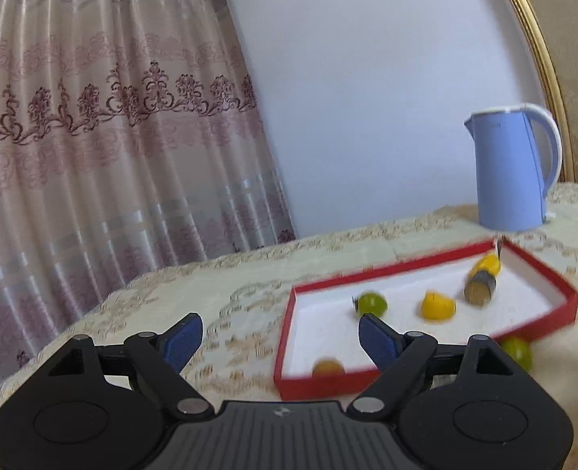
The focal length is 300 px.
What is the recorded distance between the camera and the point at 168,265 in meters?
1.040

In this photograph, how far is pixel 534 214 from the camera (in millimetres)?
425

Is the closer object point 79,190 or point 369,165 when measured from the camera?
point 79,190

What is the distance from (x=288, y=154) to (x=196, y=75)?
58.2 cm

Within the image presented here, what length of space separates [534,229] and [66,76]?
138.1cm

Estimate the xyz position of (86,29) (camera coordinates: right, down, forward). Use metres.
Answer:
(-0.756, -0.790, 0.731)

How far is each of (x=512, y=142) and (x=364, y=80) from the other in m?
0.892

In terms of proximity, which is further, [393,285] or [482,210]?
[482,210]

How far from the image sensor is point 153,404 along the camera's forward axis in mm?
56

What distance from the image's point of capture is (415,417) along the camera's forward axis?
0.173 feet

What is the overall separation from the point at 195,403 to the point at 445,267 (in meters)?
0.398

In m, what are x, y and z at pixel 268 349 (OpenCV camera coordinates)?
(-0.023, 0.134, 0.334)

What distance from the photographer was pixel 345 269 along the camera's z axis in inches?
19.92

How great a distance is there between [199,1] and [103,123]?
35.67 inches

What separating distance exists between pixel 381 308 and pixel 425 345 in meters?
0.249

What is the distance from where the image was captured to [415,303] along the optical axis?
33.6 cm

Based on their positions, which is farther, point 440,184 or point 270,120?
point 270,120

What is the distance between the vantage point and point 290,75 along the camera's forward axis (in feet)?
4.184

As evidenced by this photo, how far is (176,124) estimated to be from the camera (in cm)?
103.4

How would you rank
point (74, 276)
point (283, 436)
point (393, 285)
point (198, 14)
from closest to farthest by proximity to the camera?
point (283, 436), point (393, 285), point (74, 276), point (198, 14)

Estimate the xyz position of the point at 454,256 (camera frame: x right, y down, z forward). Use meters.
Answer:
(0.233, 0.028, 0.375)

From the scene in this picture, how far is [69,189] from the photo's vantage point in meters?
0.715

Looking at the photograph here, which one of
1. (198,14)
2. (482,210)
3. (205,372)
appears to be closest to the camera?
(205,372)
